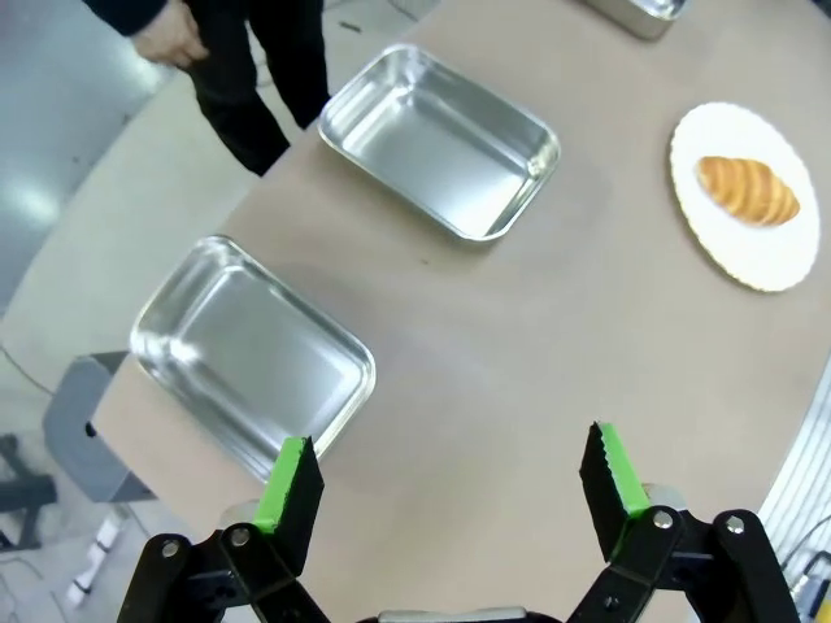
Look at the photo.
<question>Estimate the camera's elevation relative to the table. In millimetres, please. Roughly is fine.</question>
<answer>391 millimetres</answer>
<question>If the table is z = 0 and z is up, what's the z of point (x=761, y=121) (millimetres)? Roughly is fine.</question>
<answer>15 millimetres</answer>
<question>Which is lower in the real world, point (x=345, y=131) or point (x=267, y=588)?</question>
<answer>point (x=345, y=131)</answer>
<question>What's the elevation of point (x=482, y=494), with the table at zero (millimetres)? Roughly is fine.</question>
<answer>0 millimetres</answer>
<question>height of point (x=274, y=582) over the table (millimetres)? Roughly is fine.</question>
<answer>303 millimetres</answer>
